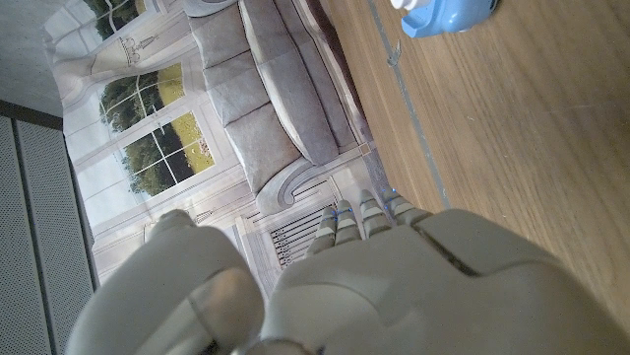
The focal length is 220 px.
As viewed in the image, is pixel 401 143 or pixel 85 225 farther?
pixel 85 225

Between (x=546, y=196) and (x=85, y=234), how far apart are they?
167.9cm

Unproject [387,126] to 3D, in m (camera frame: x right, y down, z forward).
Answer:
(0.153, -0.104, 0.436)

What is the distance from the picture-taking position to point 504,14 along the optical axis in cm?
13.7

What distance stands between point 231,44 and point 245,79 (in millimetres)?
157

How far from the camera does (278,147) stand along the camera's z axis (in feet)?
2.004

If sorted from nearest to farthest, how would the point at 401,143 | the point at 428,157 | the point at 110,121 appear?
the point at 428,157 < the point at 401,143 < the point at 110,121

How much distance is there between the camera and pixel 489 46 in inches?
6.09

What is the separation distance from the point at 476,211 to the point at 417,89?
0.483ft

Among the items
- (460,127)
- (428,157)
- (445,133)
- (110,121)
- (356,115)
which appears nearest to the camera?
(460,127)

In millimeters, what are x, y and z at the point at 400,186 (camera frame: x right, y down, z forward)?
(196, 7, 477)

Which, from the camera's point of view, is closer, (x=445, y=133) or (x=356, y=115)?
(x=445, y=133)

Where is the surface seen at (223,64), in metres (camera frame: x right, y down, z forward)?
(-0.256, -0.323, 0.649)

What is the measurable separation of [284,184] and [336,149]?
164 millimetres

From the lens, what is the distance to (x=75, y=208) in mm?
1156

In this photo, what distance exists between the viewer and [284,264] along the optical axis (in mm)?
565

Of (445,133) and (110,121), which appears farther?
(110,121)

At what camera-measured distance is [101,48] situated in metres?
0.730

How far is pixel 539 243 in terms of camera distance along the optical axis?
165 millimetres

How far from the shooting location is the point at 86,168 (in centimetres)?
65.2

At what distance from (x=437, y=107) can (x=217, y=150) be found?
555 millimetres

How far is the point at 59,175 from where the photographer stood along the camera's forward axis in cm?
117.1

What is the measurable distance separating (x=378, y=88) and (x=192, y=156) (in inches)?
20.51
